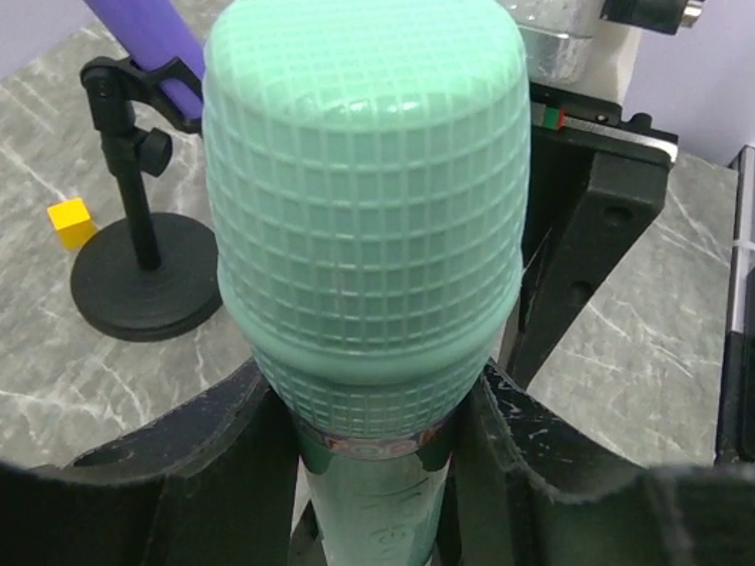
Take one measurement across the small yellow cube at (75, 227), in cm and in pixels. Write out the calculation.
Physical size ≈ 3.7 cm
Edge pixels: (62, 202), (84, 245)
Size in the image = √((84 − 62)² + (245 − 202)²) = 48 px
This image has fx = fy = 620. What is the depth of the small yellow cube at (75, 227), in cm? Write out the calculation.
Depth = focal length × physical size / size in the image = 620 × 3.7 / 48 = 47.8 cm
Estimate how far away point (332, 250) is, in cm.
6.8
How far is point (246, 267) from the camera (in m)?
0.075
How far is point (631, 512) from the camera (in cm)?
4.1
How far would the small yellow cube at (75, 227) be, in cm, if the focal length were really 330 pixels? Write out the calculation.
Depth = focal length × physical size / size in the image = 330 × 3.7 / 48 = 25.4 cm
